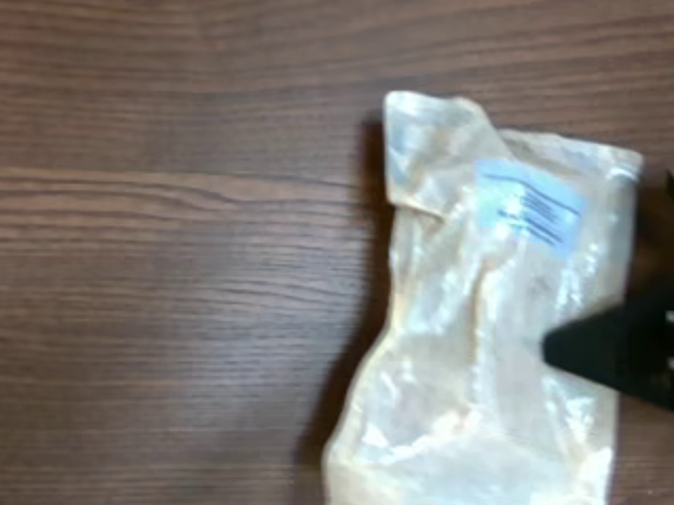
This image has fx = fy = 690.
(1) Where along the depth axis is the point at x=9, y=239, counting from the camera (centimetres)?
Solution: It's 31.1 cm away.
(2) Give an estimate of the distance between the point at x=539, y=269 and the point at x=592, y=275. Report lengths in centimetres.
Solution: Somewhere around 2.9 cm.
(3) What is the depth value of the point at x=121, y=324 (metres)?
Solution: Around 0.315 m.
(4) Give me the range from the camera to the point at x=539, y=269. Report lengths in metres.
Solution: Close to 0.324 m.
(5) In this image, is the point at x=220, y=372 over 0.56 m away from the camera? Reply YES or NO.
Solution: NO.
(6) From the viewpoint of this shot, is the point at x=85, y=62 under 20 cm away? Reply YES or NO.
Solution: NO.
